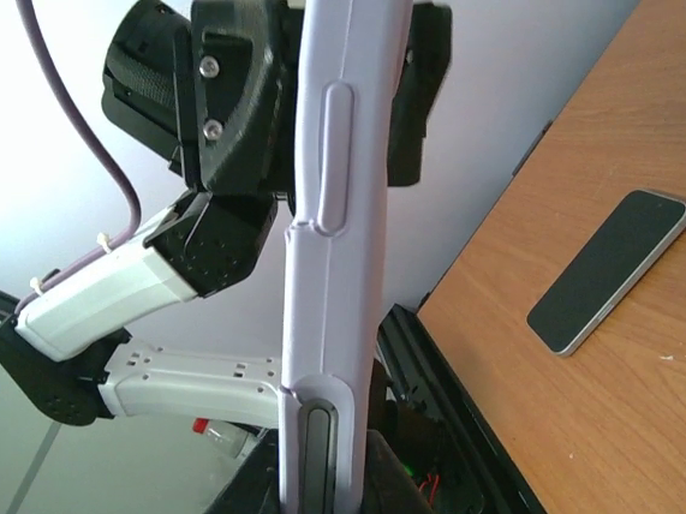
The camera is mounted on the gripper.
Compute the real length of the phone near (648,219). I need it in m. 0.147 m
How far back from the lens is the phone near (648,219)? I need it in m. 0.363 m
